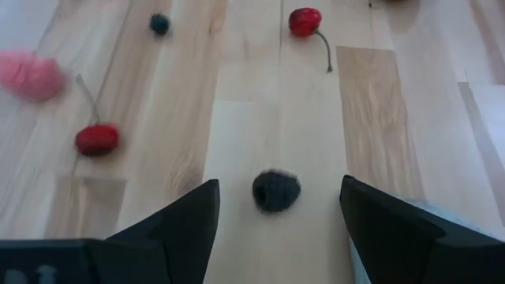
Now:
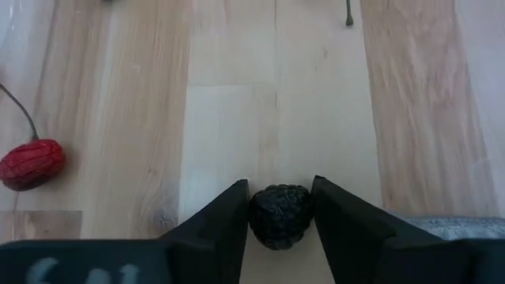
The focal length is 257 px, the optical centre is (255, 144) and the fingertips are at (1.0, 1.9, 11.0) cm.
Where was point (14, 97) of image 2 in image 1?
[86, 88]
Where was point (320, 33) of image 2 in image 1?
[310, 74]
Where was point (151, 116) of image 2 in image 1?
[186, 117]
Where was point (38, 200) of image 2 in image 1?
[92, 170]
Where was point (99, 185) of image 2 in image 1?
[142, 162]
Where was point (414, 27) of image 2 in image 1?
[372, 77]
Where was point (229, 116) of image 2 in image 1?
[243, 123]
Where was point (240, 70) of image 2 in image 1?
[253, 93]
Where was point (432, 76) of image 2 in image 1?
[383, 109]
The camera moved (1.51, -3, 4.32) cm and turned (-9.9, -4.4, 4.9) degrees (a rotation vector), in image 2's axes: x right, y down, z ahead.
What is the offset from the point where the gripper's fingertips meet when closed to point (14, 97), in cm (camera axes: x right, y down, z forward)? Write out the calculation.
Same point in image 1: (86, 88)
Lens distortion: small
Corrected for the turn = (86, 88) rotated by (9.9, 4.4, -4.9) degrees = (100, 57)
Disparity in x = 100 - 14 = 86 px
Pixels from centre = 100 - 255 = -155 px
Depth = (focal length * move right - pixels from centre * move ahead) / disparity = (257 * 1.51 - (-155) * 4.32) / 86 = (388.07 - (-669.6)) / 86 = 1057.67 / 86 = 12.3 cm
Right of the camera ~ -11.7 cm
Down from the camera ~ -2.3 cm
From the fingertips = (right, down, depth) - fingertips = (-11.7, -2.3, 12.3) - (1.0, 1.9, 11.0) = (-12.7, -4.2, 1.3) cm
Between the fingers? no
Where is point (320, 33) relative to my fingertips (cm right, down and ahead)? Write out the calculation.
Same point in image 1: (310, 74)
Lens distortion: small
Corrected for the turn = (310, 74) rotated by (9.9, 4.4, -4.9) degrees = (327, 16)
Disparity in y = 16 - 33 = -17 px
Pixels from centre = 16 - 144 = -128 px
Depth = (focal length * move down - pixels from centre * move ahead) / disparity = (257 * (-3) - (-128) * 4.32) / (-17) = (-771 - (-552.96)) / (-17) = -218.04 / (-17) = 12.8 cm
Right of the camera = (x - centre x) * depth / focal length = (320 - 255) * 12.8 / 257 = 3.2 cm
Down from the camera = (y - centre y) * depth / focal length = (33 - 144) * 12.8 / 257 = -5.5 cm
From the fingertips = (right, down, depth) - fingertips = (3.2, -5.5, 12.8) - (1.0, 1.9, 11.0) = (2.2, -7.4, 1.8) cm
Between the fingers? no
